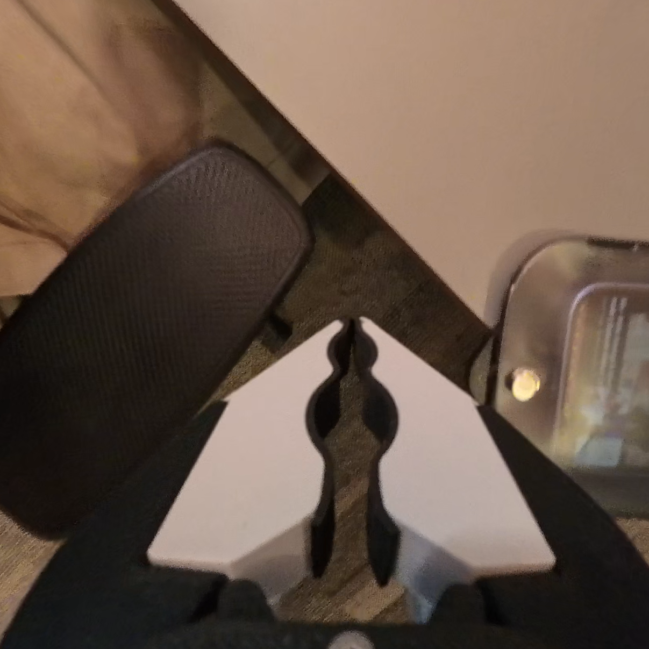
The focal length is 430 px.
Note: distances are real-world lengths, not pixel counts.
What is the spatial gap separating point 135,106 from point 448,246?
166 mm

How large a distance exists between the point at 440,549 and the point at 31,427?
0.773 ft

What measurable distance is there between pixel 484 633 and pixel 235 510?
0.041 meters

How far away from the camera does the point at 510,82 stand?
16.2cm

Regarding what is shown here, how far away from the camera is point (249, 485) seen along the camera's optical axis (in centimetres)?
7.5

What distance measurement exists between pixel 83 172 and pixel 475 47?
0.620 ft

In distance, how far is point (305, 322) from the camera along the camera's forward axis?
0.857 meters

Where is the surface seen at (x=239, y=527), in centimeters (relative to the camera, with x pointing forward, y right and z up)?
(6.8, -1.3, -3.3)

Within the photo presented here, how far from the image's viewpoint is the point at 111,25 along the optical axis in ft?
0.697

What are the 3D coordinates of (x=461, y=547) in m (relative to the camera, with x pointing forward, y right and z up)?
(0.062, 0.021, -0.034)

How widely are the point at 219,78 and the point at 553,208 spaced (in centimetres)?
16.8

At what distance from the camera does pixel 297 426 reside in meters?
0.088

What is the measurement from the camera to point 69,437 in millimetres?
228

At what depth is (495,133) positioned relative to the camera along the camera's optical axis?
16.5 centimetres

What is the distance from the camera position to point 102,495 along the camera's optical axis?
0.233m

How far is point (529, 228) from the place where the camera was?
169 millimetres

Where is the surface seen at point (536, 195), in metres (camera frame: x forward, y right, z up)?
(0.167, 0.083, 0.049)
